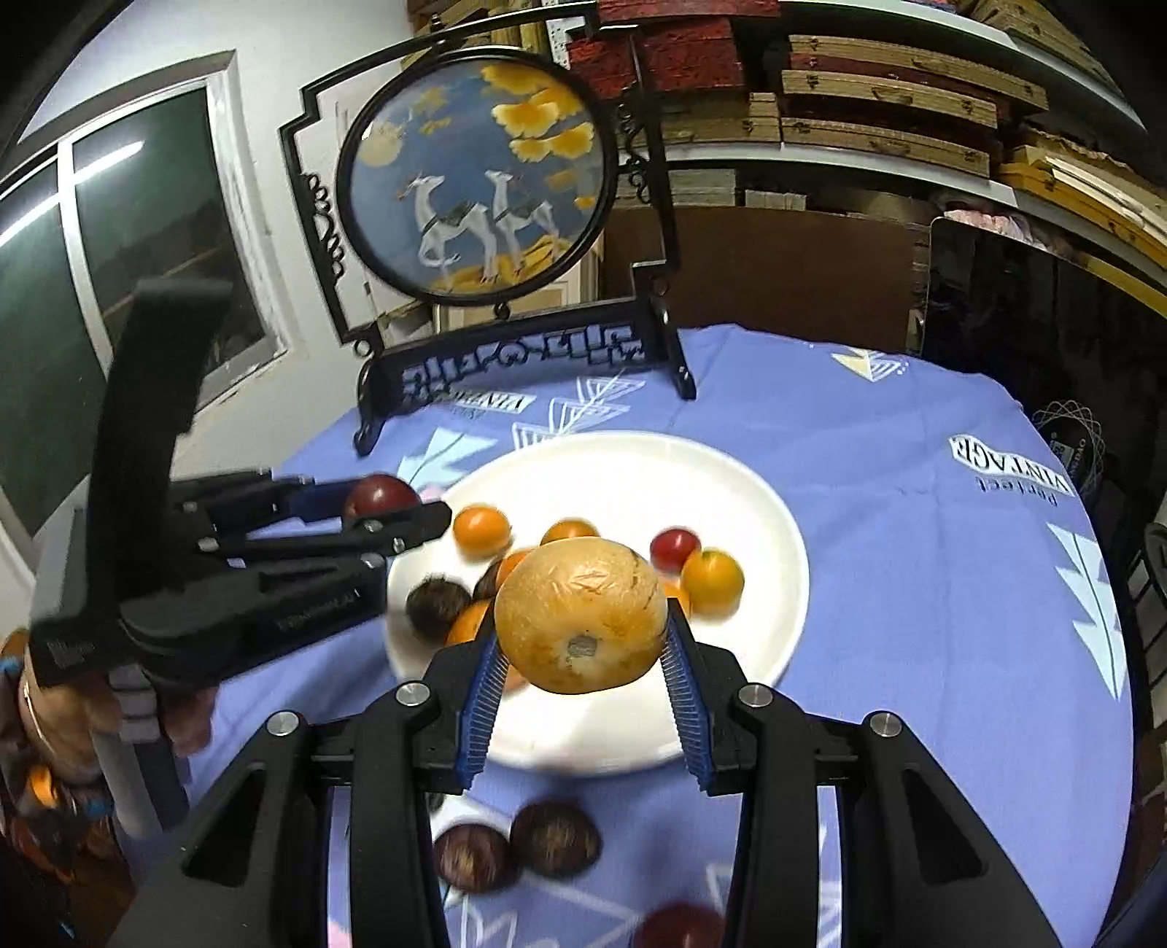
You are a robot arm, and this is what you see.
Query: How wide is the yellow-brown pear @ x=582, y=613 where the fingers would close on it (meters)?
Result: Roughly 0.041 m.
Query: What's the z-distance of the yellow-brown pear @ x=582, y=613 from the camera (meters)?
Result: It's about 0.095 m away.
